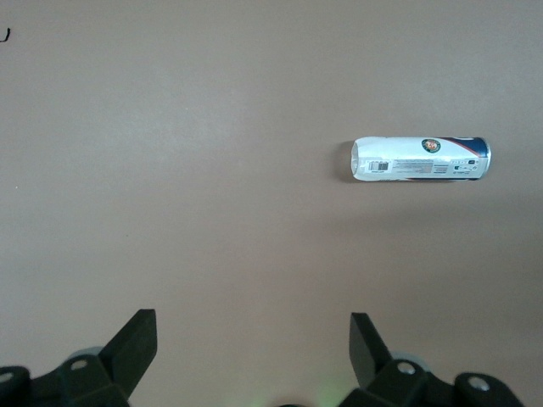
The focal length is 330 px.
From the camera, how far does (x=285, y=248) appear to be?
0.640m

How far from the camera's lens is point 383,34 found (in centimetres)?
56.5

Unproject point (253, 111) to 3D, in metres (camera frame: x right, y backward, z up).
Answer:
(-0.038, -0.594, 0.173)

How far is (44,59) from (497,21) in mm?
796

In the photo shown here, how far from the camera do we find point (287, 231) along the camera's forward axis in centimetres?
63.4

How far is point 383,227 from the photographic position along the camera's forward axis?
0.628m

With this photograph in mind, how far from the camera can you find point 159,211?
0.632 meters

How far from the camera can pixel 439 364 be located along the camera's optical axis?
676 millimetres

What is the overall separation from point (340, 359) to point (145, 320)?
63.6cm

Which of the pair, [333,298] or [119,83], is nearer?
[119,83]

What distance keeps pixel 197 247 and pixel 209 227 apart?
0.048 meters

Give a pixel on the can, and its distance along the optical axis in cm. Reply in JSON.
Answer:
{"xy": [421, 159], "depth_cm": 52.9}

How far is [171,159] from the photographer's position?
613 mm

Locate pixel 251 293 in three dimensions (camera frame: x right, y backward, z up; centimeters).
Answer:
(-4.5, -65.9, -17.4)

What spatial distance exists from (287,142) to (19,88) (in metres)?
0.500

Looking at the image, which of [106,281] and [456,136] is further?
[106,281]

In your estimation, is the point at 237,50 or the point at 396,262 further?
the point at 396,262

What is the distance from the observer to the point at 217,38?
0.572m
